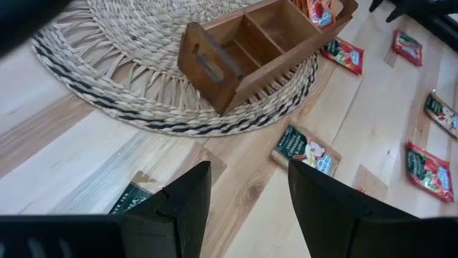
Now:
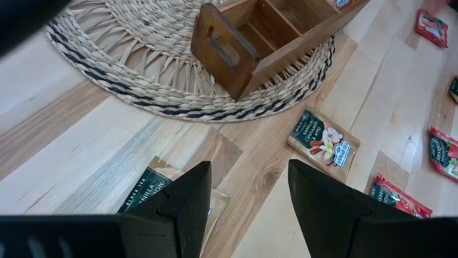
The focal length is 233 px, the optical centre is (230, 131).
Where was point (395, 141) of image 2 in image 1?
[375, 155]
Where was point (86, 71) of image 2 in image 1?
[71, 84]
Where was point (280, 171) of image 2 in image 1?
[264, 185]
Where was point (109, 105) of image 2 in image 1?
[93, 119]
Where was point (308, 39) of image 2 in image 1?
[292, 56]
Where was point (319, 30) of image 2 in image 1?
[301, 49]
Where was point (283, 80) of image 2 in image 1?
[267, 95]
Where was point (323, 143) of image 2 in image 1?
[305, 157]
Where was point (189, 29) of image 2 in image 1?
[177, 44]
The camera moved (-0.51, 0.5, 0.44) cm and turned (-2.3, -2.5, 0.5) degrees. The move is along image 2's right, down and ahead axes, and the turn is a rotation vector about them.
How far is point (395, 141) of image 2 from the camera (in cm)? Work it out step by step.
Match in image 1: (375, 155)
Lens distortion: small
Without the rotation = (375, 155) rotated by (2.3, 2.5, -0.5) degrees = (389, 145)
Disparity in x = 389 - 395 = -6 px, too small to triangulate
Depth: about 29.0 cm
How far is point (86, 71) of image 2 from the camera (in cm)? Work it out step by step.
Match in image 1: (71, 84)
Lens distortion: small
Without the rotation = (71, 84) rotated by (2.3, 2.5, -0.5) degrees = (84, 77)
Disparity in y = 77 - 71 = 6 px, too small to triangulate
Depth: about 21.3 cm
